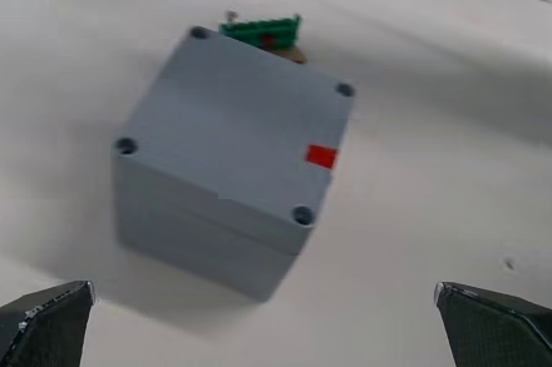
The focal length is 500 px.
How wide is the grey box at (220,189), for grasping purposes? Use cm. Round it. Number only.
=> 7
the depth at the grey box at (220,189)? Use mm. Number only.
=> 160
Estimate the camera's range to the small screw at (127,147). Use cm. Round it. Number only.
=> 17
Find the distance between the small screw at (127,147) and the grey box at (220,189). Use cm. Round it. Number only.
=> 3
